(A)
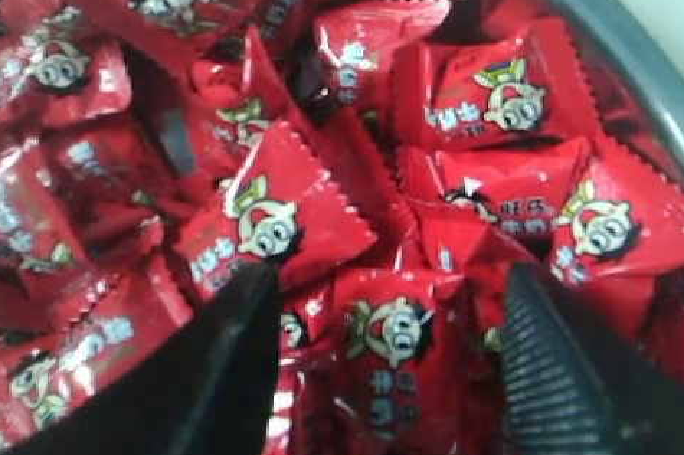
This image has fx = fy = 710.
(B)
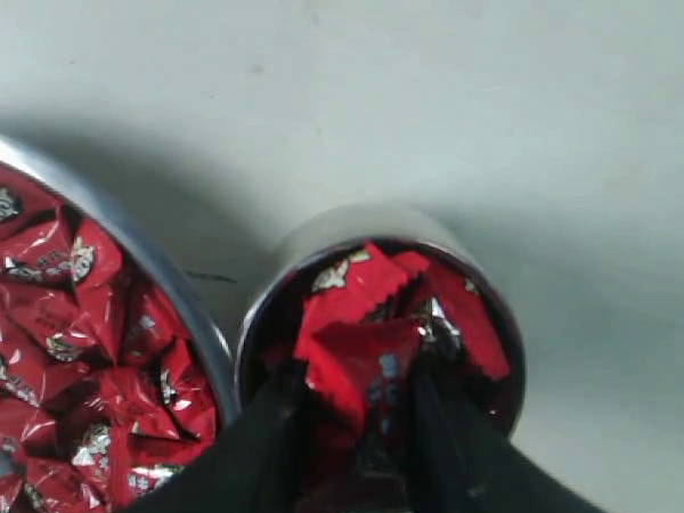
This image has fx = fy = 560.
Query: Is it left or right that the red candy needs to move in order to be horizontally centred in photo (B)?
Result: Right.
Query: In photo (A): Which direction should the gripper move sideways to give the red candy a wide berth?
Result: Left.
